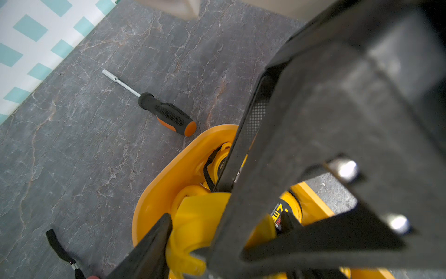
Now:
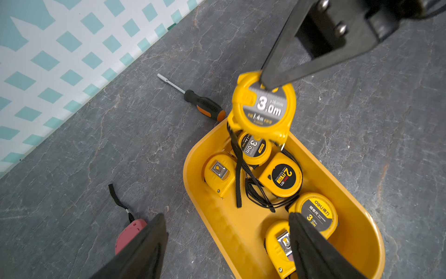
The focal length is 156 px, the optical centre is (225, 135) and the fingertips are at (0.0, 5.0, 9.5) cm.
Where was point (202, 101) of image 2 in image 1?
[163, 110]
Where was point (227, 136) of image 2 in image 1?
[200, 158]
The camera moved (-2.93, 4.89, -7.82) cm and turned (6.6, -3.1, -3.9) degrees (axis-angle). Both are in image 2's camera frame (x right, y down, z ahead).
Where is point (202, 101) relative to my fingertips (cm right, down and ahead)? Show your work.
In image 1: (163, 110)
Lens distortion: small
With the camera's turn undone = (163, 110) rotated by (-6.6, 3.1, 3.9) degrees = (174, 125)
Parallax in x = 174 - 202 = -28 px
Pixels from centre = 174 - 225 = -51 px
Depth = (focal length * move right - pixels from centre * move ahead) / parallax = (156 * (-2.93) - (-51) * (-7.82)) / (-28) = (-457.08 - 398.82) / (-28) = -855.9 / (-28) = 30.6 cm
Right of the camera ≈ -4.4 cm
Down from the camera ≈ -6.2 cm
Offset = (right, down, depth) - fingertips = (-4.4, -6.2, 30.6) - (0.0, 5.0, 9.5) = (-4.4, -11.2, 21.1) cm
Between the fingers? no
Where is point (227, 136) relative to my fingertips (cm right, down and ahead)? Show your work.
In image 1: (200, 158)
Lens distortion: small
With the camera's turn undone = (200, 158) rotated by (-6.6, 3.1, 3.9) degrees = (206, 175)
Parallax in y = 175 - 136 = 39 px
Pixels from centre = 175 - 135 = 40 px
Depth = (focal length * move down - pixels from centre * move ahead) / parallax = (156 * 4.89 - 40 * (-7.82)) / 39 = (762.84 - (-312.8)) / 39 = 1075.64 / 39 = 27.6 cm
Right of the camera = (x - centre x) * depth / focal length = (227 - 225) * 27.6 / 156 = 0.4 cm
Down from the camera = (y - centre y) * depth / focal length = (136 - 135) * 27.6 / 156 = 0.2 cm
Offset = (right, down, depth) - fingertips = (0.4, 0.2, 27.6) - (0.0, 5.0, 9.5) = (0.4, -4.8, 18.1) cm
Between the fingers? no
